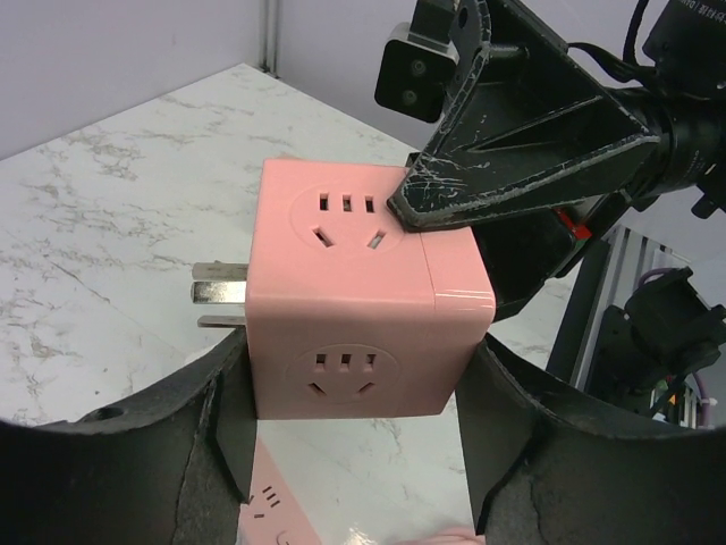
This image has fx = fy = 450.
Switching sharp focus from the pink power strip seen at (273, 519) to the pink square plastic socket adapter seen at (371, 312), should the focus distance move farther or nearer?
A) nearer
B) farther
A
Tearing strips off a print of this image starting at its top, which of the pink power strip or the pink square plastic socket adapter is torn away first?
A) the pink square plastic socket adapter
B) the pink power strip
A
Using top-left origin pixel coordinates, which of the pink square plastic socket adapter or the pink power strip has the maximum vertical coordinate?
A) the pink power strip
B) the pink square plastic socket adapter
A
